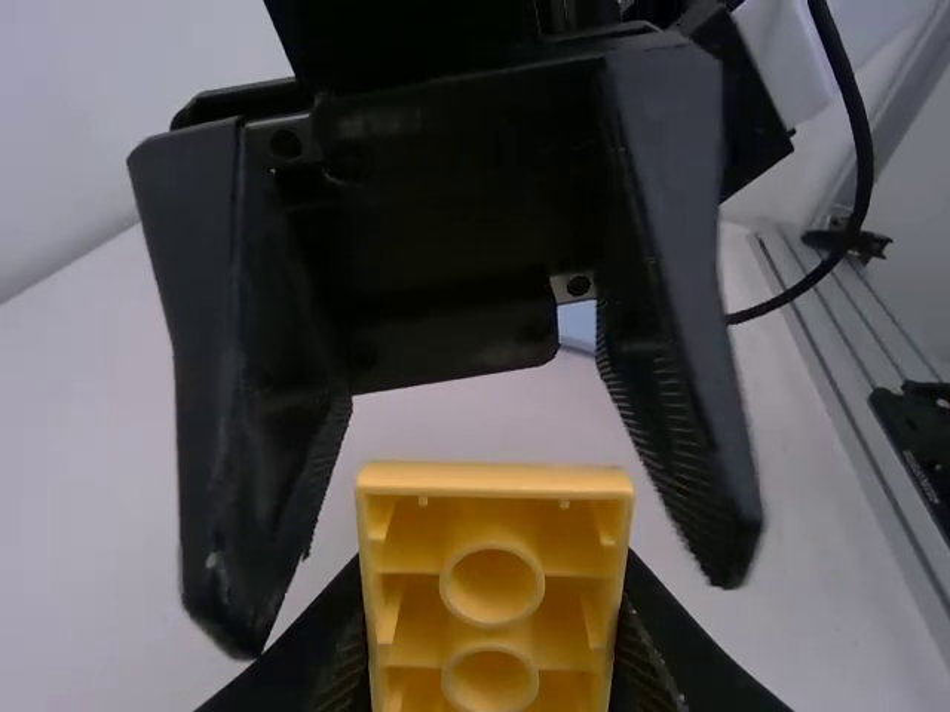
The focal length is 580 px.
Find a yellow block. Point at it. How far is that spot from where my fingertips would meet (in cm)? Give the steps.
Where the fingertips would meet: pixel (490, 571), depth ≈ 9.5 cm
Yellow block: pixel (496, 511), depth ≈ 7.6 cm
Forward = object depth − fingertip depth = 7.6 − 9.5 = -1.9 cm
Right of the fingertips ≈ 0.1 cm
Down from the fingertips ≈ -1.5 cm
Distance = √(forward² + right² + down²) = √((-1.9)² + 0.1² + (-1.5)²) = 2.4 cm
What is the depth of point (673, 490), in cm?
8.6
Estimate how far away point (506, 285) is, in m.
0.13
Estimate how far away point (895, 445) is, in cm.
47.9
